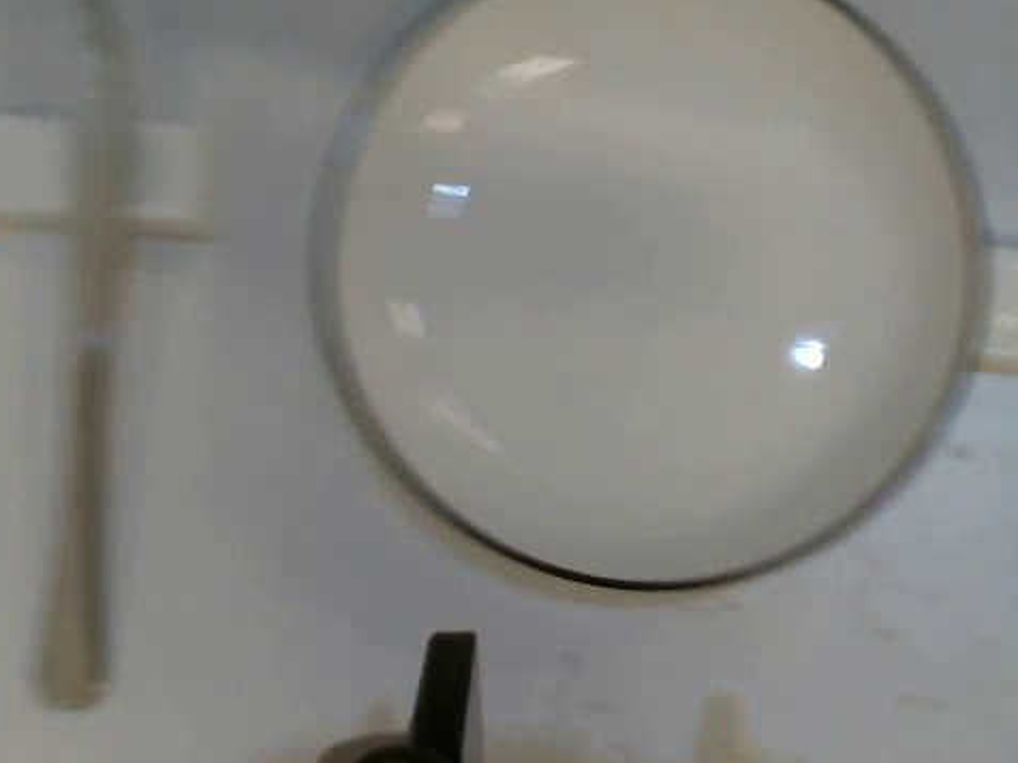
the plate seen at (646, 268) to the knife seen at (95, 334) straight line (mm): 174
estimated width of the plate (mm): 191
